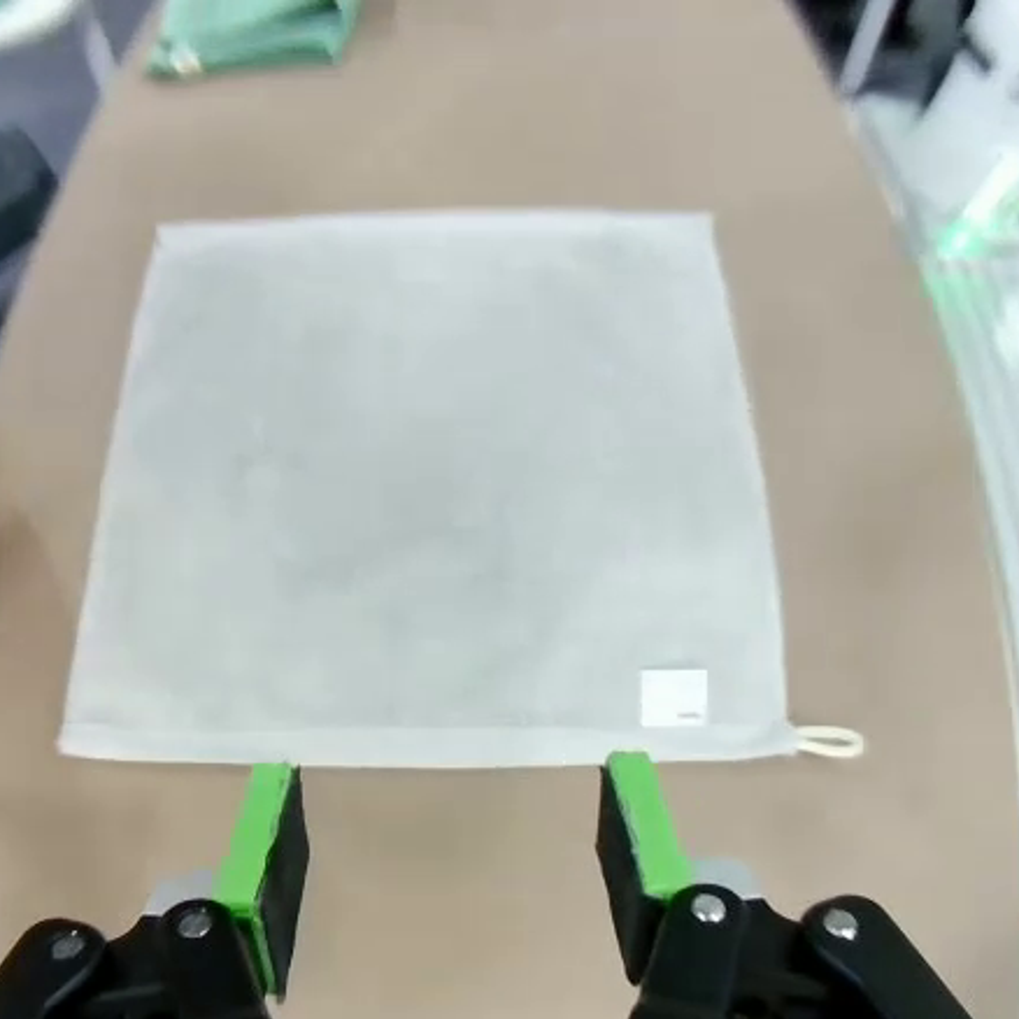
Prompt: Ignore everything else; how wide is the towel near (433, 466)? Tell me briefly.
Response: Something like 35.9 cm.

Prompt: Guess how far the towel near (433, 466) is from the lens. Tell me briefly.
Response: 43.6 cm.

Prompt: Range to the small white label near (675, 694)? Tell me briefly.
Response: 38.9 cm from the camera.

